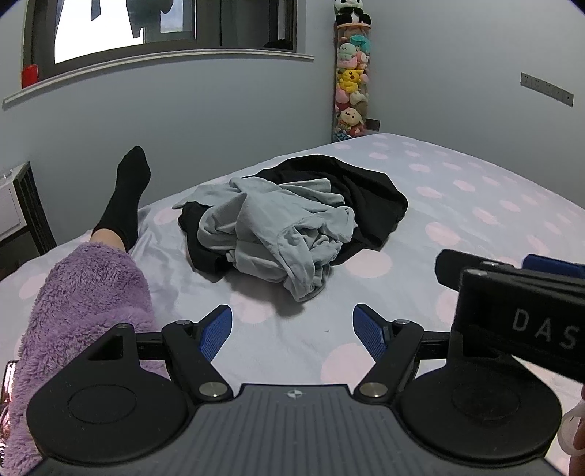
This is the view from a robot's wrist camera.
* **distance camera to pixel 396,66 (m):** 1.64
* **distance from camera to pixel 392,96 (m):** 1.79
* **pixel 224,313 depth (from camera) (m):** 0.13
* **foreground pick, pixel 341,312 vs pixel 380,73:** pixel 341,312
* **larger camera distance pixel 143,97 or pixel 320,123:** pixel 320,123
